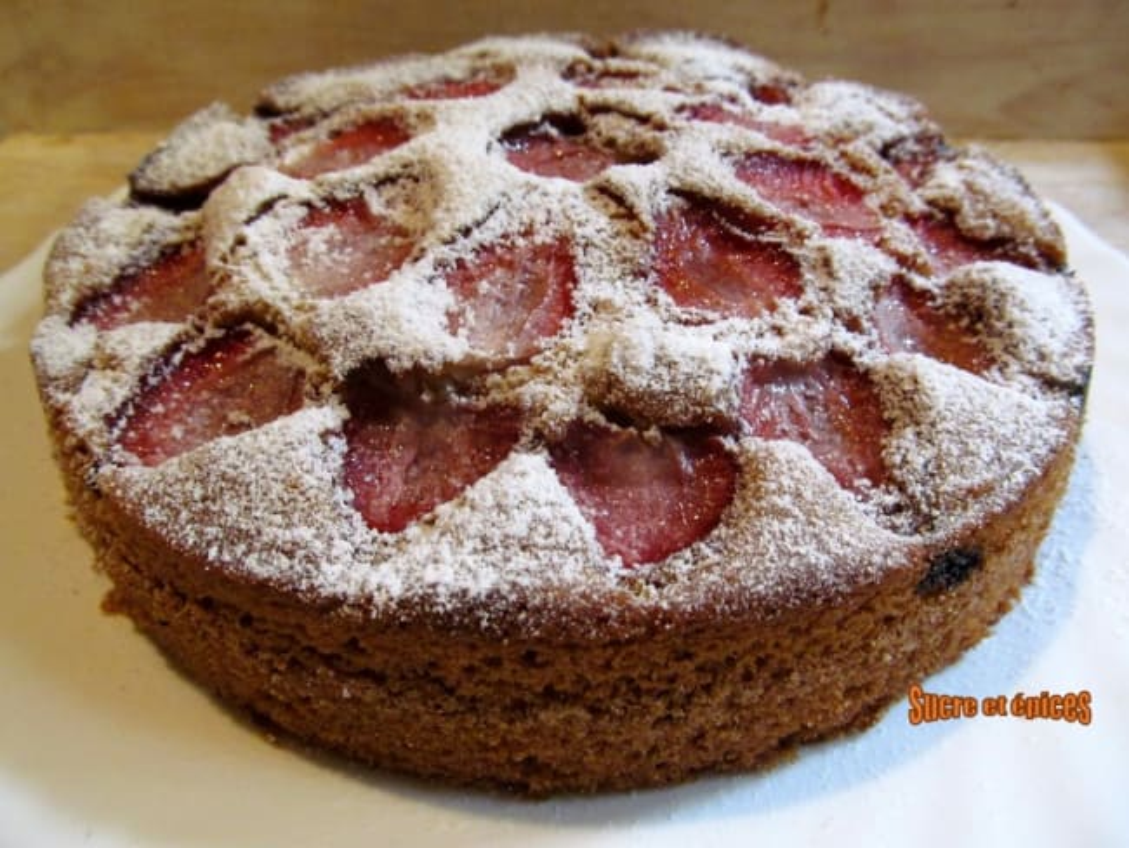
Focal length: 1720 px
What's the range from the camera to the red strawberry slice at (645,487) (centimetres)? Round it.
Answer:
34 cm
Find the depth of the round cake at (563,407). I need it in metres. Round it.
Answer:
0.35 m
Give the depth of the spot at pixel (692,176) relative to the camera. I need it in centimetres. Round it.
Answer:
40 cm
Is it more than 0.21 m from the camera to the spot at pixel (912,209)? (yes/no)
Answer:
yes
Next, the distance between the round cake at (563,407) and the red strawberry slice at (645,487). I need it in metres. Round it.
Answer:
0.02 m
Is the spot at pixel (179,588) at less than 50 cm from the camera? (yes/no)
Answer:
yes
